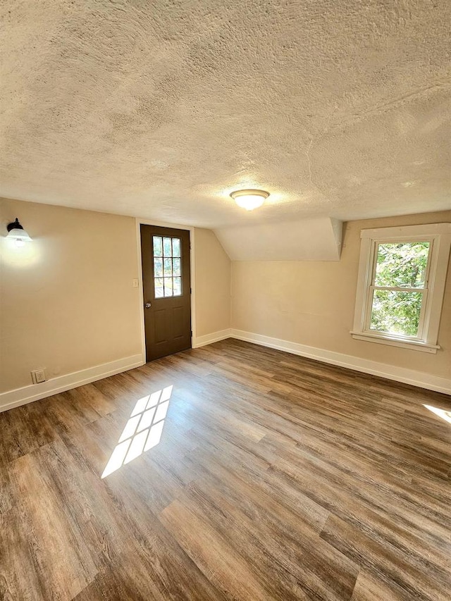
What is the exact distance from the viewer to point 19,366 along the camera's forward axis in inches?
105

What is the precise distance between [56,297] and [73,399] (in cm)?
119

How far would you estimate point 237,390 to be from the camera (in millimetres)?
3016

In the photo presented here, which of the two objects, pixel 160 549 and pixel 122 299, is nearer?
pixel 160 549

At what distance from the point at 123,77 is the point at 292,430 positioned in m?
2.66

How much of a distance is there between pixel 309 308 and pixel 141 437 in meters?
3.03

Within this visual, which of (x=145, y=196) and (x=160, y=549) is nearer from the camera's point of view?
(x=160, y=549)

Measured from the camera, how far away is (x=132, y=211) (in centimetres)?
310

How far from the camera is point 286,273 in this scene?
429 cm

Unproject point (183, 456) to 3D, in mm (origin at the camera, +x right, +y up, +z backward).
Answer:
(-339, -1266, -1987)

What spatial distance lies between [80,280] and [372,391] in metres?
3.84

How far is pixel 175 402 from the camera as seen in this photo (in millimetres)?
2756

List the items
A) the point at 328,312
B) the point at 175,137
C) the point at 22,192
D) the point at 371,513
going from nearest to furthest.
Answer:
the point at 175,137, the point at 371,513, the point at 22,192, the point at 328,312

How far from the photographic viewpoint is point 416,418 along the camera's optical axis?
2.48 m

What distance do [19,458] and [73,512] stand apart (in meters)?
0.82

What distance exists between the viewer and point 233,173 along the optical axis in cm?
176

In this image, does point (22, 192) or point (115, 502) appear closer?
point (115, 502)

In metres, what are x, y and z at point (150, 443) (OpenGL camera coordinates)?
(-0.65, -1.25, -2.14)

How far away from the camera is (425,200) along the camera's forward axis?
2.38 meters

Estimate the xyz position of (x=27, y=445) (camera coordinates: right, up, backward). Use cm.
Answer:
(-170, -124, -211)

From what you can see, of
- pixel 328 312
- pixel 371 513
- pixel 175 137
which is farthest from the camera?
pixel 328 312

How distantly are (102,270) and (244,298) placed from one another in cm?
268

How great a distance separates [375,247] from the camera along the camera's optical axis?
333 centimetres
